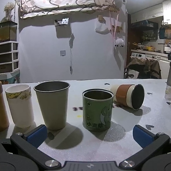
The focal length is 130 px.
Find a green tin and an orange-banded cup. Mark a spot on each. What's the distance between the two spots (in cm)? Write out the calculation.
Green tin: pixel (98, 109), depth ≈ 27.4 cm
Orange-banded cup: pixel (130, 95), depth ≈ 36.4 cm
Offset across the image ≈ 10.3 cm
Depth offset = 36.4 − 27.4 = 9.0 cm
Distance = √(offset across the image² + depth offset²) = √(10.3² + 9.0²) = 13.7 cm
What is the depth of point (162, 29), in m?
2.316
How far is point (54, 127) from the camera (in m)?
0.291
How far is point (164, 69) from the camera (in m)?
2.005
